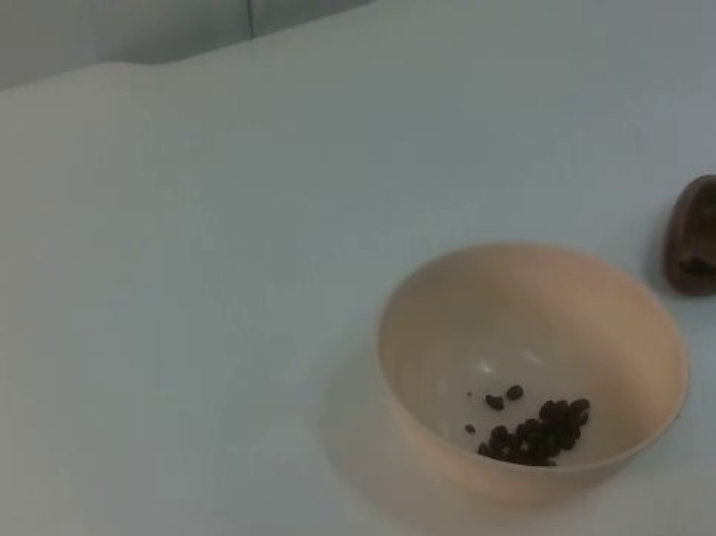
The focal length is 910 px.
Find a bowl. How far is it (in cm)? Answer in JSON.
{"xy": [550, 319], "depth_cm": 49.0}
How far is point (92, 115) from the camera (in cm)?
67.9
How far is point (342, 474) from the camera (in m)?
0.467
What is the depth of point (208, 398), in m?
0.501
